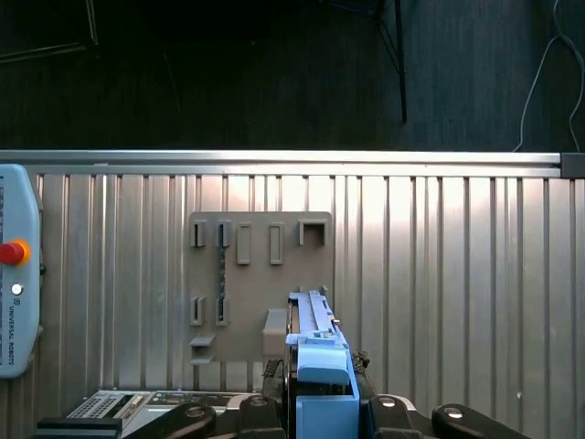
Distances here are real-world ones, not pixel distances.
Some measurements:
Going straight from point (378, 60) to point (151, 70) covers 0.86 m.
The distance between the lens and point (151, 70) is 1.36 m.
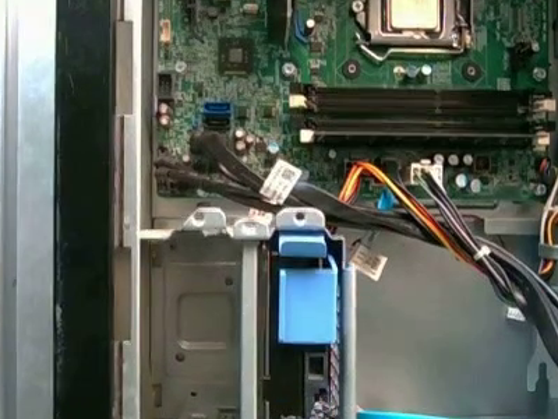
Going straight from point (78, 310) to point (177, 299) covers 0.17 m.
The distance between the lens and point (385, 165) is 0.32 m.
